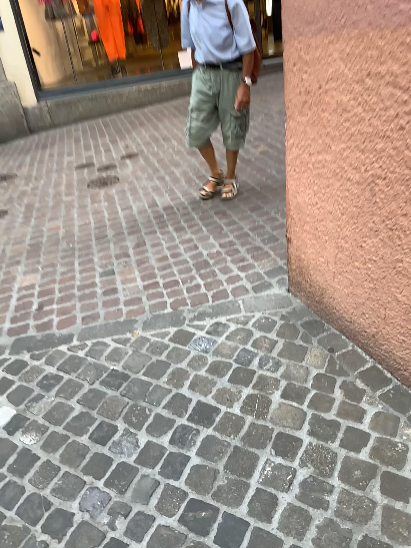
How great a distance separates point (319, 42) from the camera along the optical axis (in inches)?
58.5

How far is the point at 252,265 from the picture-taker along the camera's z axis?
249 cm

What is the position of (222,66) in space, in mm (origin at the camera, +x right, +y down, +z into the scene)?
(115, -1286, 2912)

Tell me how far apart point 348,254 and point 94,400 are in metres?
1.13

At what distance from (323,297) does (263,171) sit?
2087 millimetres

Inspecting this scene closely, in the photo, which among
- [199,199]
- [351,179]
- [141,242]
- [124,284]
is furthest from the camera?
[199,199]

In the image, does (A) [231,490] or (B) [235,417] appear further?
(B) [235,417]

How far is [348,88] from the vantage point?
1.42 meters

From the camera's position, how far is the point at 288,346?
6.21ft

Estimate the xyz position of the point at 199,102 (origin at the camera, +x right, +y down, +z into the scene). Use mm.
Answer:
(-36, -1097, 3029)

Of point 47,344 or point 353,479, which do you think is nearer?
point 353,479

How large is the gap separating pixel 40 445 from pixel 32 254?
1.79m

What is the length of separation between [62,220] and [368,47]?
9.53 ft

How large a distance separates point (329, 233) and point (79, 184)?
343 centimetres

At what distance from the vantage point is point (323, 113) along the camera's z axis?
157 cm

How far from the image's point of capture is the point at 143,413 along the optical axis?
1718 mm

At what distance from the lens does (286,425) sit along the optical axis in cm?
157

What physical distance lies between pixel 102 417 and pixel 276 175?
8.30 feet

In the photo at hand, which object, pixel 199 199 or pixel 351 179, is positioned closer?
pixel 351 179

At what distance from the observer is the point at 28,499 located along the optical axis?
4.89 ft

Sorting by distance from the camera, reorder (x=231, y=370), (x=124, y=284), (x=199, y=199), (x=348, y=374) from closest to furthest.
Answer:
1. (x=348, y=374)
2. (x=231, y=370)
3. (x=124, y=284)
4. (x=199, y=199)

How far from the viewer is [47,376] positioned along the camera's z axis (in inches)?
77.5

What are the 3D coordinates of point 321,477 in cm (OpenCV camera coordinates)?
(36, 64, 139)
